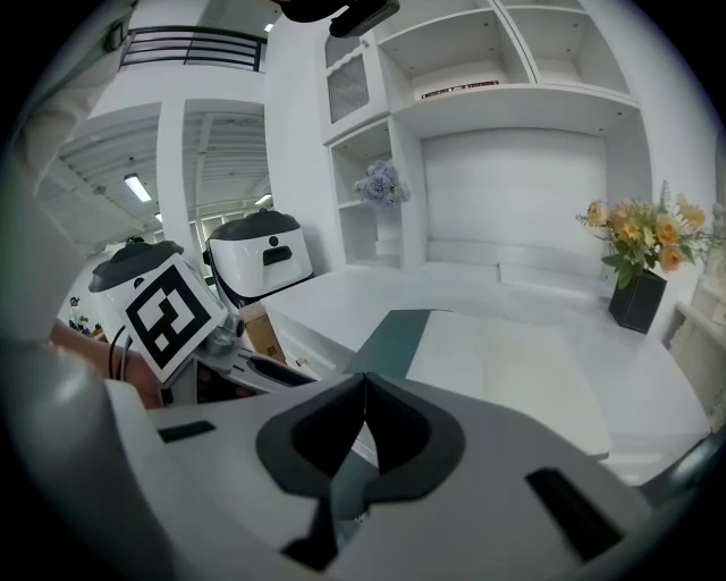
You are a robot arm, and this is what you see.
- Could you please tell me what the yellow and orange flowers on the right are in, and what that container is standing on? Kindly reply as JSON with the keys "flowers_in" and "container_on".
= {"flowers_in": "vase", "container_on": "desk"}
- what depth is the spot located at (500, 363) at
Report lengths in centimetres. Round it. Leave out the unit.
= 17
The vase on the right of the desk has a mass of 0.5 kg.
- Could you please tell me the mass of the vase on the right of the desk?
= 0.5 kg
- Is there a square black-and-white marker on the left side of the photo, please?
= Yes, there is.
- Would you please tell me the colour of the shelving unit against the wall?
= The shelving unit is white.
